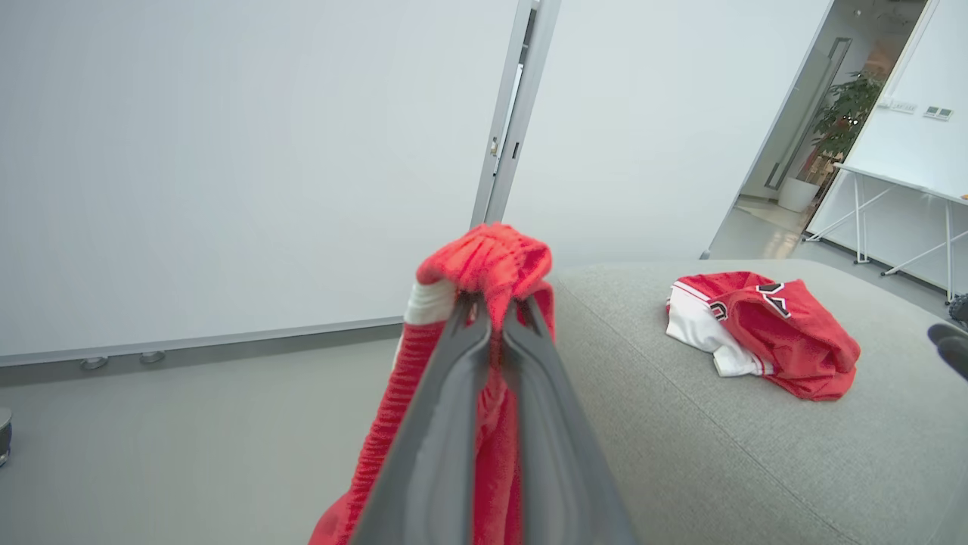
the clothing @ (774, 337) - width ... 111mm
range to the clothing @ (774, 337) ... 412mm
